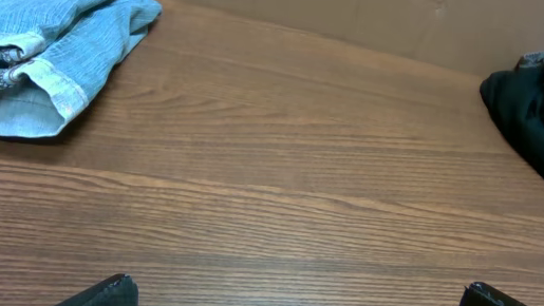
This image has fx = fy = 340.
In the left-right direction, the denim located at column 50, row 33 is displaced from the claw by 7.8 inches to the left.
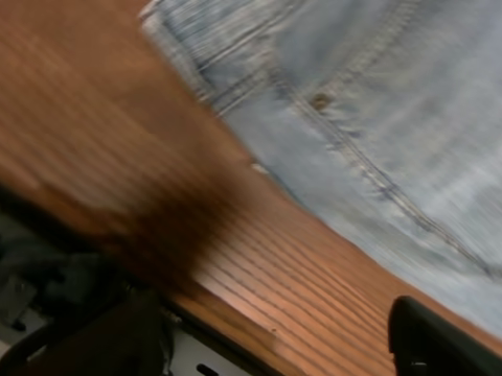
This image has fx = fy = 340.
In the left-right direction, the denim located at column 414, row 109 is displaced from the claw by 3.4 inches to the right.
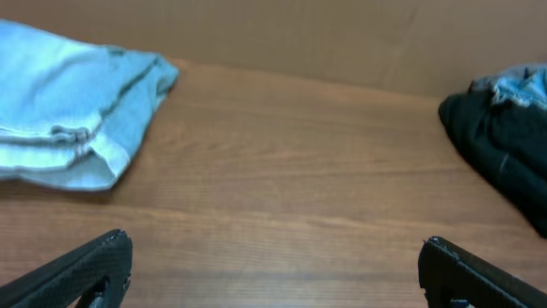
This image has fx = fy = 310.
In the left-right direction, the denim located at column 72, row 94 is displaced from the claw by 9.7 inches to the left.
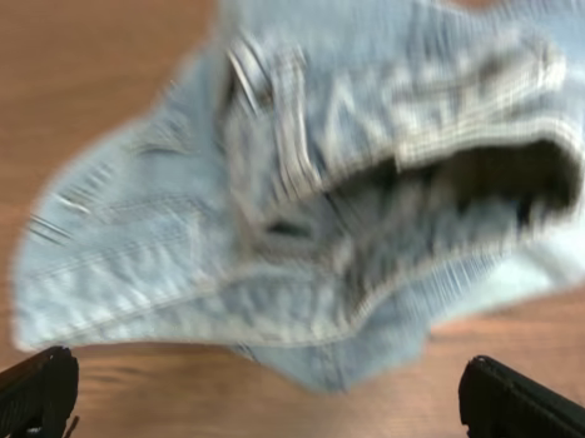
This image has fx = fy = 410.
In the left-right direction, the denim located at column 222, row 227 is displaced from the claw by 1.3 inches to the left.
